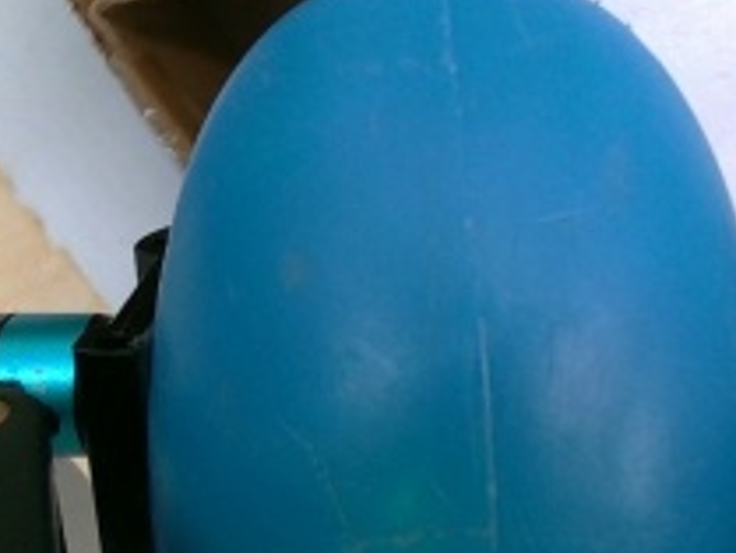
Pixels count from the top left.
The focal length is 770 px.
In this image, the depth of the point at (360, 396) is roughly 6.5 centimeters.
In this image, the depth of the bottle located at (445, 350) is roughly 6.6 centimeters.
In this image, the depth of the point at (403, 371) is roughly 6.5 centimeters.
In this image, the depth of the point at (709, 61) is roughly 34.9 centimeters.
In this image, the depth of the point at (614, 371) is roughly 6.7 centimeters.
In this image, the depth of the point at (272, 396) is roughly 6.7 centimeters.
